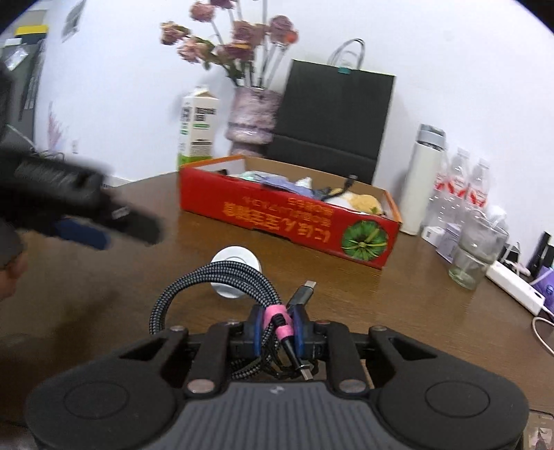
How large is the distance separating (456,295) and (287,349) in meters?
0.319

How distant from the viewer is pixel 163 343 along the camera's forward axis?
81 millimetres

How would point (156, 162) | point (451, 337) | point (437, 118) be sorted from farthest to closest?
1. point (156, 162)
2. point (437, 118)
3. point (451, 337)

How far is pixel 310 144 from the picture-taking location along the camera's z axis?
0.544m

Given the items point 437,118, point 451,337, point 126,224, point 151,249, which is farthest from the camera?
point 437,118

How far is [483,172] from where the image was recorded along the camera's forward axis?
0.462 metres

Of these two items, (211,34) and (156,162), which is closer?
(211,34)

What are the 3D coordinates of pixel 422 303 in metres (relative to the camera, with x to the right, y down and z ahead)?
(0.175, 0.065, 0.275)

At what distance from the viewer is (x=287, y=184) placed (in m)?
0.436

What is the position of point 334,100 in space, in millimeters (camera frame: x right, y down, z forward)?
(122, -326, 489)

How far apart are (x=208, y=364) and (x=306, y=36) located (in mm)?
767

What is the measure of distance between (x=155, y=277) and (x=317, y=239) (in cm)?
20.4

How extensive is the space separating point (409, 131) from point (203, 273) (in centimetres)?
61.7

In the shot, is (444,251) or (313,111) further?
(313,111)

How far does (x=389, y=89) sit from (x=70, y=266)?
2.008ft

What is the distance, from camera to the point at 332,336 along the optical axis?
86 millimetres

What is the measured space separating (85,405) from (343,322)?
218 millimetres

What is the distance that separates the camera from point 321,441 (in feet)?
0.127

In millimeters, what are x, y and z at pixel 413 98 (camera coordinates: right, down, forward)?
(332, -373, 493)

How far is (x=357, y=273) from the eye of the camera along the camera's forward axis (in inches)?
12.15

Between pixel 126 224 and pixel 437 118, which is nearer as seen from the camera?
pixel 126 224

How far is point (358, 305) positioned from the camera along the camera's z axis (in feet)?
0.830

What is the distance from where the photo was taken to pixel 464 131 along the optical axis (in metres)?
0.468
